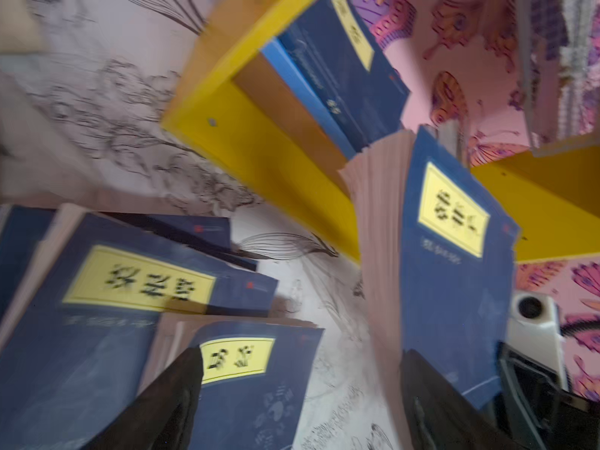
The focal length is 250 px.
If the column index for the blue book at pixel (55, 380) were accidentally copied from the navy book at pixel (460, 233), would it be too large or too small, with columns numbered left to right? too large
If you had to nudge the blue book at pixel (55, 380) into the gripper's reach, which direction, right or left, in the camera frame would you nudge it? right
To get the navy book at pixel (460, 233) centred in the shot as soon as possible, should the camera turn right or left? right
